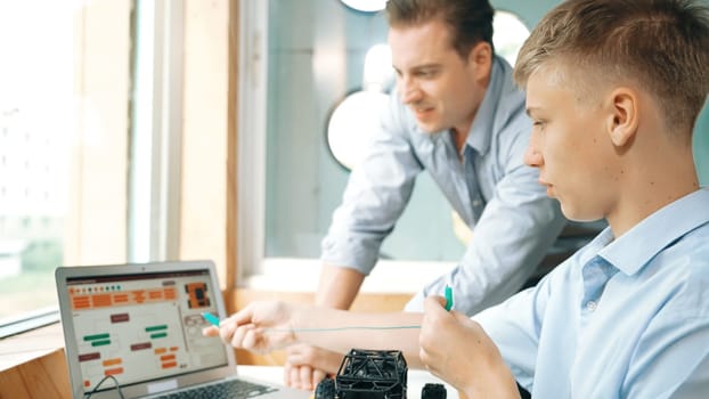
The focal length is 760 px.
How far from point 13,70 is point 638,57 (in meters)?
1.14

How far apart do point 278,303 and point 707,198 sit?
78 centimetres

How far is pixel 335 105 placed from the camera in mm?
2299

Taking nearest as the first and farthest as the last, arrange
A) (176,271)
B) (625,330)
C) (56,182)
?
(625,330)
(176,271)
(56,182)

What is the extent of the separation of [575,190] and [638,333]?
0.19 meters

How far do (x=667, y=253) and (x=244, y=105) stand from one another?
5.37 ft

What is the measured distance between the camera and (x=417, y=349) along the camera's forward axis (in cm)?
138

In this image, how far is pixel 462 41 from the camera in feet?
5.37

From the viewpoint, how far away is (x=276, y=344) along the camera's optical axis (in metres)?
1.38

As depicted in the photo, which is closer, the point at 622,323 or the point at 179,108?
the point at 622,323

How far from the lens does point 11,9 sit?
1.45m

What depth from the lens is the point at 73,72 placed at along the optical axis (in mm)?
1708

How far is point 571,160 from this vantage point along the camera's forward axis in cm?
94

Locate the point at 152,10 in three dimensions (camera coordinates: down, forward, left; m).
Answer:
(-0.51, 2.05, 0.54)

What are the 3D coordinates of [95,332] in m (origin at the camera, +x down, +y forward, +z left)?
(0.21, 1.19, 0.40)

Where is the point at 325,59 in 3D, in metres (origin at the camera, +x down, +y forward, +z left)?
(-0.42, 2.30, 0.09)

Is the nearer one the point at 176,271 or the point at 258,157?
the point at 176,271

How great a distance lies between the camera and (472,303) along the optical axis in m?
1.51

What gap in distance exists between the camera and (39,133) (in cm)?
155

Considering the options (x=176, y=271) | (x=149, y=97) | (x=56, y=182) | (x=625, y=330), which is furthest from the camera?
(x=149, y=97)

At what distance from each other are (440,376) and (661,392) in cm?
30

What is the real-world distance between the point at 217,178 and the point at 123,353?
1012 mm
